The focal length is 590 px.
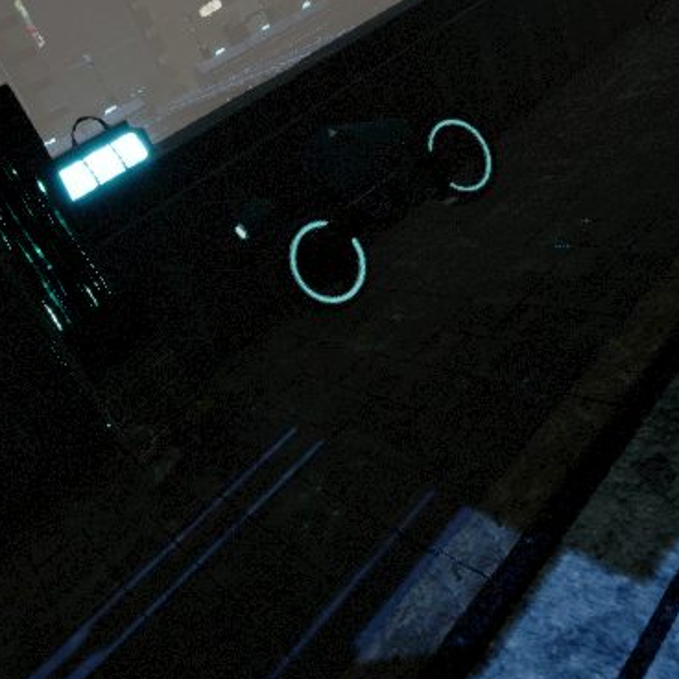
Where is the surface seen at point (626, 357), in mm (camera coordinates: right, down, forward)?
(1648, 77, 3860)

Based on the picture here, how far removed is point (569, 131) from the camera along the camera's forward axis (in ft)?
23.8

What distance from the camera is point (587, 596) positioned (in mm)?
2802

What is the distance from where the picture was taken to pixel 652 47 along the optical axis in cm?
863

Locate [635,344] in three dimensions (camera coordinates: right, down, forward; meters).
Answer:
(1.73, 0.00, 3.92)

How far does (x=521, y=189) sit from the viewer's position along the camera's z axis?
21.1 feet

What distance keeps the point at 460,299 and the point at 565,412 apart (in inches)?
64.6

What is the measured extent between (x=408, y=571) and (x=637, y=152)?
4871 mm

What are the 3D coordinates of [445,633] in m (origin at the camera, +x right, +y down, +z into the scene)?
(0.43, 1.28, 2.83)

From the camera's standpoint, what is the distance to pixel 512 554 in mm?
3080

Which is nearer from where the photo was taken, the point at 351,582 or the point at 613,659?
the point at 613,659

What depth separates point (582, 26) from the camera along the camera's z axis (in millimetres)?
8845

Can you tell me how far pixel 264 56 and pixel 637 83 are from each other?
2027 inches

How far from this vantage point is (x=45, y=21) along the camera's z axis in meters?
48.2

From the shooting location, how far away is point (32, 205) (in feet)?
12.6

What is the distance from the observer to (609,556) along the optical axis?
2.92 m

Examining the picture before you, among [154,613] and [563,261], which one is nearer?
[154,613]

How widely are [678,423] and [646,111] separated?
4.78m

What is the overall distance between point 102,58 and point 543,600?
6179 centimetres

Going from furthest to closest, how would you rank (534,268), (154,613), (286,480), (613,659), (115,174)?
1. (534,268)
2. (115,174)
3. (286,480)
4. (154,613)
5. (613,659)

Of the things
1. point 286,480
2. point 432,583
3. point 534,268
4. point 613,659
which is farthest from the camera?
point 534,268

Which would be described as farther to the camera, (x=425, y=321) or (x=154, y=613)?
(x=425, y=321)

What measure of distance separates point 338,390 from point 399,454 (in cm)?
94
